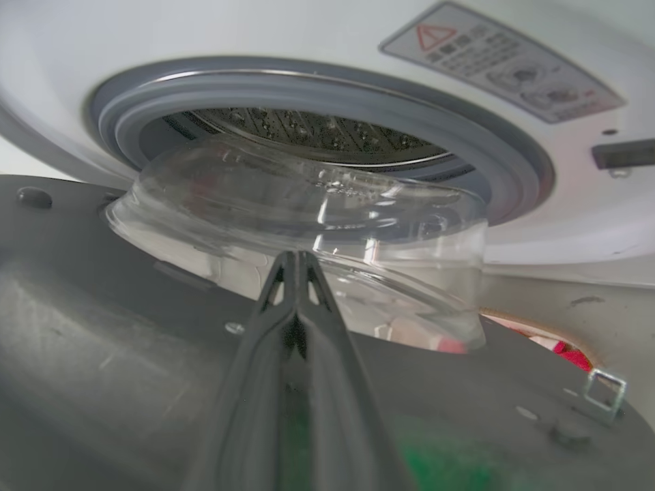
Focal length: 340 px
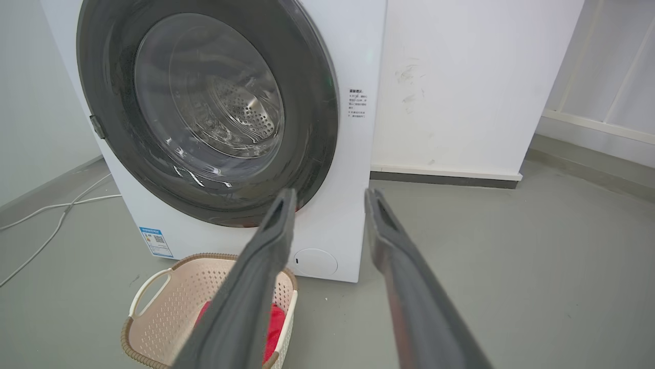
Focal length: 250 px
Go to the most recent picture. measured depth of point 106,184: 1.17 meters
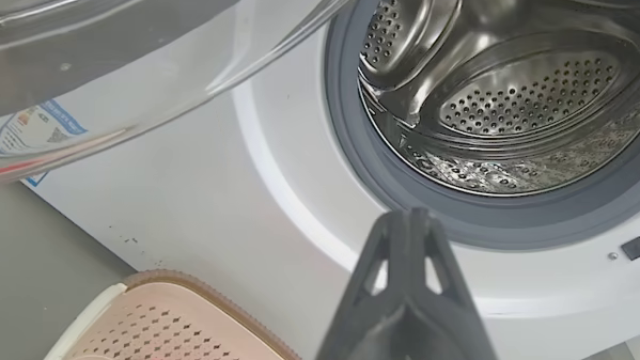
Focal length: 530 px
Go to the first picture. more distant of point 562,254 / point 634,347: point 634,347
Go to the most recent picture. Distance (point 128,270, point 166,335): 0.13 meters
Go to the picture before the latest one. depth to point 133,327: 0.46 meters
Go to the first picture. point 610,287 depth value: 0.54 meters
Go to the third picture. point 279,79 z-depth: 0.49 meters
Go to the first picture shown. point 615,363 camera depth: 0.52 meters
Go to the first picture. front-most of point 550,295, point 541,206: point 541,206
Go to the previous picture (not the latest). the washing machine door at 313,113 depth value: 0.40 meters
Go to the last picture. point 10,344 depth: 0.55 meters
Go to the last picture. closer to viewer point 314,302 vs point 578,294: point 578,294
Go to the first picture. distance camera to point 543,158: 0.18 meters
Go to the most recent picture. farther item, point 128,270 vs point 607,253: point 128,270
